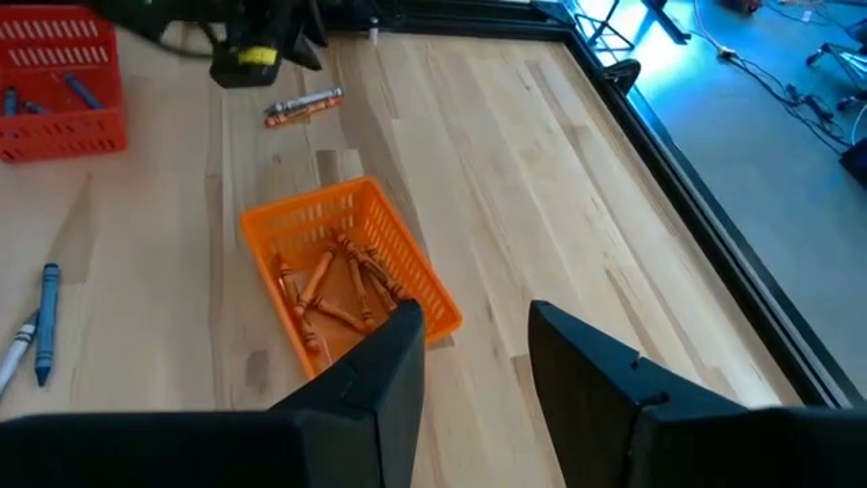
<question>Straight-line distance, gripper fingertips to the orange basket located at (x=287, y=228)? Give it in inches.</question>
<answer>I estimate 11.2 in.</answer>
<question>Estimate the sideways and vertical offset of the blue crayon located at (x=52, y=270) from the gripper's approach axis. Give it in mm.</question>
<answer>In gripper coordinates, pointing the fingers straight at the blue crayon located at (x=52, y=270) calls for a shift of 300 mm left and 76 mm down.</answer>
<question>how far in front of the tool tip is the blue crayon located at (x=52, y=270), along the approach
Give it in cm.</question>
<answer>Roughly 19.7 cm.</answer>
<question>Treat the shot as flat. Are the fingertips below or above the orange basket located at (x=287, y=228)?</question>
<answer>In the shot, the fingertips are below the orange basket located at (x=287, y=228).</answer>
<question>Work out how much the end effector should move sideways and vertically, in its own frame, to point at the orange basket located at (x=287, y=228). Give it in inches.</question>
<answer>It's 5.4 in left and 2.3 in down in the gripper's frame.</answer>
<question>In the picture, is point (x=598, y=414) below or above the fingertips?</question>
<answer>In the picture, point (x=598, y=414) is below the fingertips.</answer>
